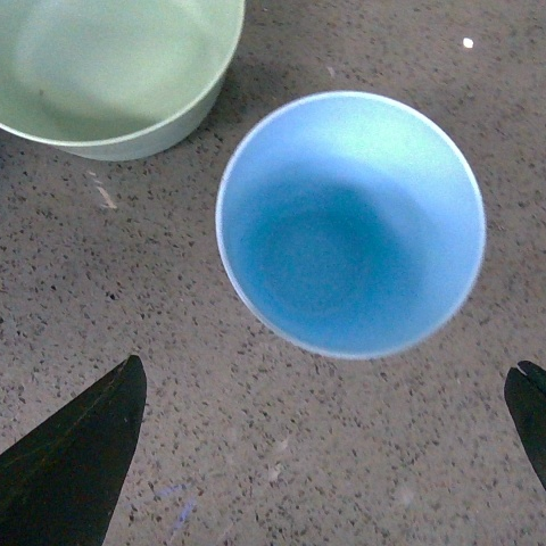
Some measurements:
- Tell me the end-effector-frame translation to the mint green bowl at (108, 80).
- left: 9.0 cm, up: 4.5 cm and forward: 15.3 cm
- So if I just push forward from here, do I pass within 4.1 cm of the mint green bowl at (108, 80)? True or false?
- false
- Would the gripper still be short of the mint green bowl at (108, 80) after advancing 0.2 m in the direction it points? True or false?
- false
